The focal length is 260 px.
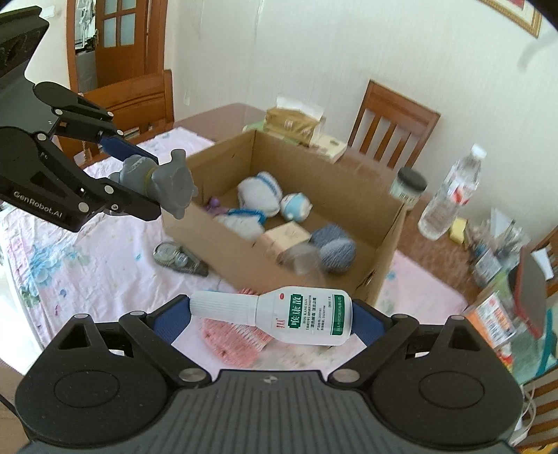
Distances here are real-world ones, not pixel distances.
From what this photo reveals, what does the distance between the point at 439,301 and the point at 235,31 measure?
1746mm

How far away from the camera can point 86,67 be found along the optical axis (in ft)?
5.485

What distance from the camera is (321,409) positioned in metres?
0.045

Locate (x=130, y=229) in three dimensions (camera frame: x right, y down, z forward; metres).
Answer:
(-0.216, -0.015, 0.363)

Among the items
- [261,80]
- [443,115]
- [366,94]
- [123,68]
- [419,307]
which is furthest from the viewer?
[123,68]

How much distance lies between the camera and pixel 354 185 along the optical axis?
0.381 m

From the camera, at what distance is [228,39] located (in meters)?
1.309

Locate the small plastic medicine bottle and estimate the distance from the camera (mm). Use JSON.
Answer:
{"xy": [296, 314], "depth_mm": 116}

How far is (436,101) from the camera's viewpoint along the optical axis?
2.982 feet

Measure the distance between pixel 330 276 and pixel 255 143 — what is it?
0.863 ft

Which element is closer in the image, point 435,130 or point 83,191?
point 83,191

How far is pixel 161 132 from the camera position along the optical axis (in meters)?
0.583

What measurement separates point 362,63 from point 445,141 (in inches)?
22.06

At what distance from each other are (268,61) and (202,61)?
0.586 meters

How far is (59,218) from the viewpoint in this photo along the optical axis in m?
0.103

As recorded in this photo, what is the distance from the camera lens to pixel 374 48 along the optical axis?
93.1 cm

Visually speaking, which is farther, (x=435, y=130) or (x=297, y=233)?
(x=435, y=130)

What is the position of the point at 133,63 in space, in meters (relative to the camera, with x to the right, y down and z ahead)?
(-1.166, -1.500, 1.603)
